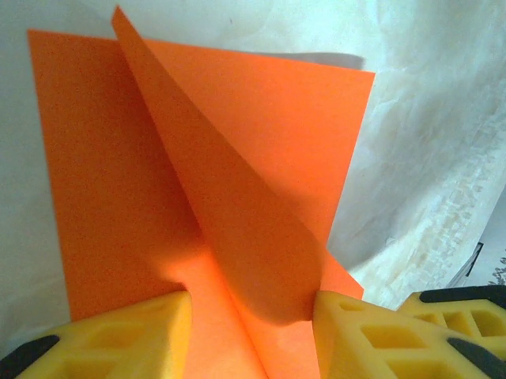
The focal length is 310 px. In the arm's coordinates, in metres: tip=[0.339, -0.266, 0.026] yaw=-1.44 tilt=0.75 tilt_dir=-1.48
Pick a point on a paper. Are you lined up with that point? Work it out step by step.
Paper: at (175, 141)
Spot straight below the gripper: (250, 305)
Error right in the image ≈ -0.016 m
Error up in the image ≈ 0.054 m
Image right, in the arm's axes = (cos(yaw), sin(yaw)) = (cos(-1.44), sin(-1.44)) = (0.130, -0.991)
Image up, in the arm's axes = (-sin(yaw), cos(yaw)) = (0.991, 0.130)
Move = error right × image right + error up × image up = -0.016 × (0.130, -0.991) + 0.054 × (0.991, 0.130) = (0.051, 0.023) m
New position = tip + move = (0.339, -0.266) + (0.051, 0.023) = (0.390, -0.243) m
Distance to move = √(0.051² + 0.023²) = 0.056 m
Lined up (within 0.02 m)? 0.056 ≥ 0.02, so no
